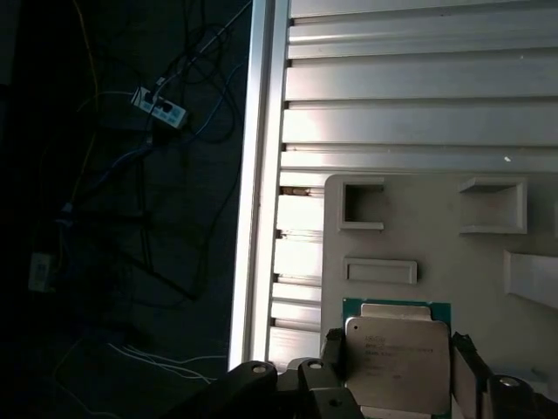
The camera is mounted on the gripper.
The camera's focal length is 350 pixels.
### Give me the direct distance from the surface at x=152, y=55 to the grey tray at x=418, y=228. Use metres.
1.261 m

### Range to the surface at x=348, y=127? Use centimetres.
27.7 cm

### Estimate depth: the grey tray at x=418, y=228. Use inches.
9.6 in

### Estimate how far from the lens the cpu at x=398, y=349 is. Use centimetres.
13.6 cm

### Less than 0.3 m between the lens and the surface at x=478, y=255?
yes

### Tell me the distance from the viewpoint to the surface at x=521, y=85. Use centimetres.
24.1 cm

